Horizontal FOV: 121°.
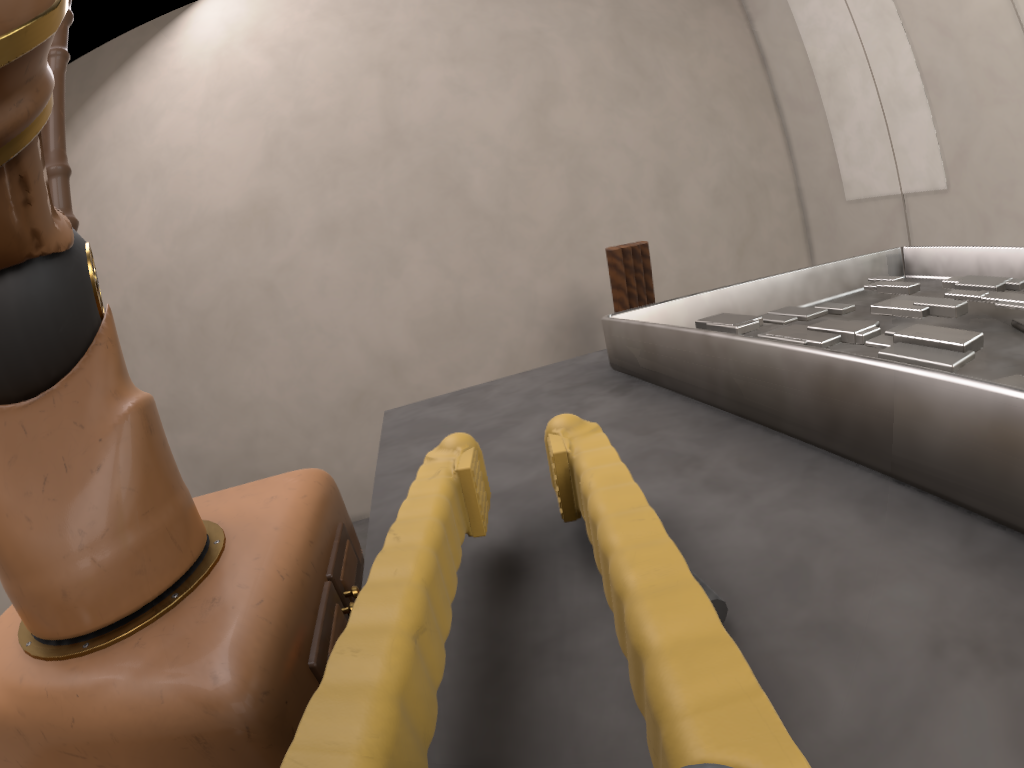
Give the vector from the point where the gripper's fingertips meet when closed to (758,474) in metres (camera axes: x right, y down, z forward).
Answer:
(0.131, 0.009, 0.007)

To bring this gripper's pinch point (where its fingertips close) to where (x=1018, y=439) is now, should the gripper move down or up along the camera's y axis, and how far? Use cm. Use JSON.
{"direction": "up", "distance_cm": 1.9}

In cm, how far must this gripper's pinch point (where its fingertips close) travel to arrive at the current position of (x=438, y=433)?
23.4

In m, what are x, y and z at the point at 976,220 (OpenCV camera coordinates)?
(1.828, -0.643, 1.212)

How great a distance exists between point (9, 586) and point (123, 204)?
2073mm

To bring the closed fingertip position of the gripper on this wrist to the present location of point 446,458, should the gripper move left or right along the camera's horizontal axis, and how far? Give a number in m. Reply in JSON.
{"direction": "left", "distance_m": 0.032}

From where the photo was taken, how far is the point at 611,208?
197.1 cm

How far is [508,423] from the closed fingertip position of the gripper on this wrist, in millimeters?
203

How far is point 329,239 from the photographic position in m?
1.749

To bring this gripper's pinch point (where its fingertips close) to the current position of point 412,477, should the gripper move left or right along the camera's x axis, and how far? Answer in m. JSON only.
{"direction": "left", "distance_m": 0.078}

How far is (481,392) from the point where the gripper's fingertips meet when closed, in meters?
0.345

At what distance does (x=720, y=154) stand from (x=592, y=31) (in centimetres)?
84.8

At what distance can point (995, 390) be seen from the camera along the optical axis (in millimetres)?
121

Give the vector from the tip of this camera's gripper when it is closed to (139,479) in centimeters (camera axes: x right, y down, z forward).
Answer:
(-24.5, 2.2, 1.7)

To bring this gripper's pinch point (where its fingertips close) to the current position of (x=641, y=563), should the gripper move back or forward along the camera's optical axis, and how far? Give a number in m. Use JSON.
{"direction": "back", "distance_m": 0.125}

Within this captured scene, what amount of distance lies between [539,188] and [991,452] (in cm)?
195.3

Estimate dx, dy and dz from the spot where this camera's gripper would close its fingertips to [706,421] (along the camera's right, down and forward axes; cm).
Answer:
(13.5, -1.3, 9.6)

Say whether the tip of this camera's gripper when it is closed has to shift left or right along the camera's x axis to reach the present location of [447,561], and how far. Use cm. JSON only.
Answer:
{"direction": "left", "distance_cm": 2.3}

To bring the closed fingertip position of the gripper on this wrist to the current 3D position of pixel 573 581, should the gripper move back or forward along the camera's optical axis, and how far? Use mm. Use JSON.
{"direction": "back", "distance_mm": 34}

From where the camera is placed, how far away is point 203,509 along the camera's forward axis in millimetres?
406
